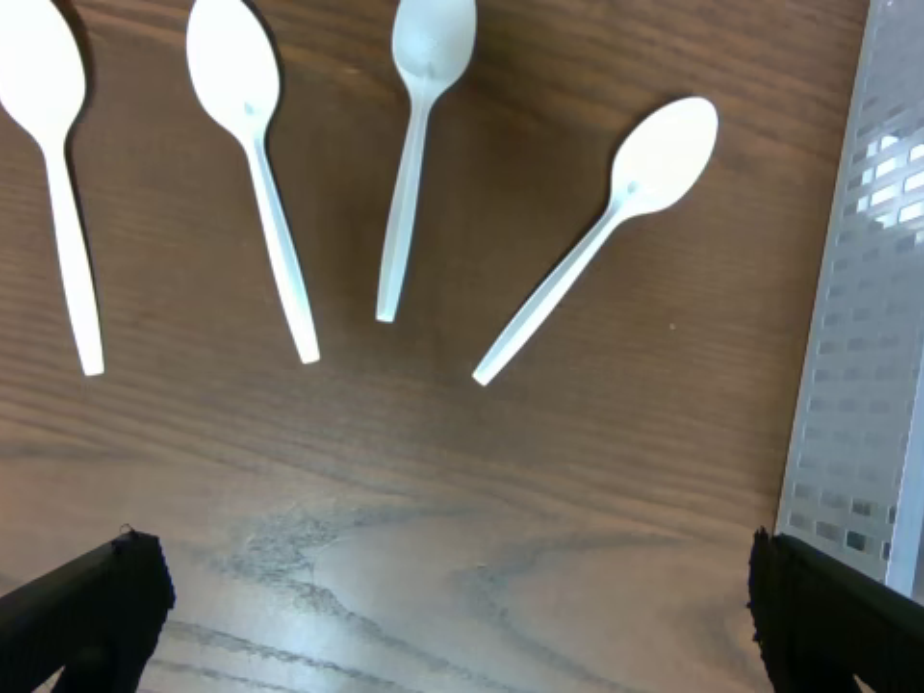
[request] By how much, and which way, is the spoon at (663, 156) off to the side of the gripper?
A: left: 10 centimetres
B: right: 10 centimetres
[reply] B
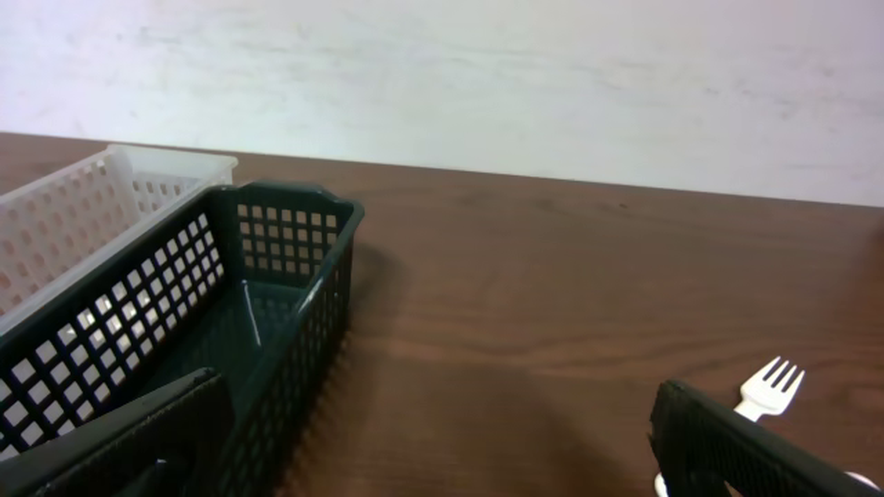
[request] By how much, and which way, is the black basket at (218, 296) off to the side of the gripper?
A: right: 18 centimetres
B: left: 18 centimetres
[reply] B
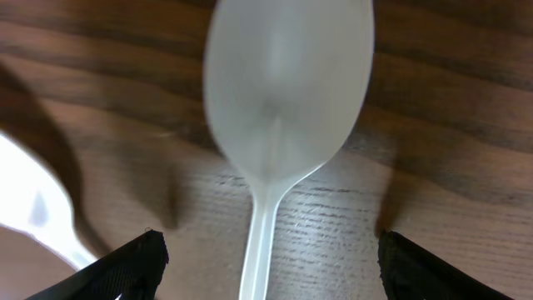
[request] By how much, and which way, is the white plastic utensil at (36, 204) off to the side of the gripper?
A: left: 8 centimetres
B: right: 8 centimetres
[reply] A
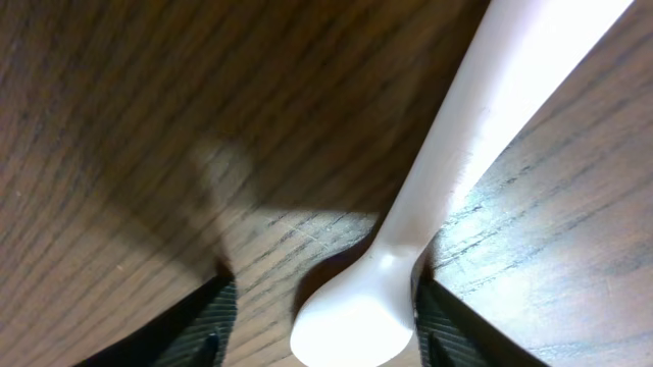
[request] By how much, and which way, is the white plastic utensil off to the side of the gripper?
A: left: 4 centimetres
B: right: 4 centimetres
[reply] B
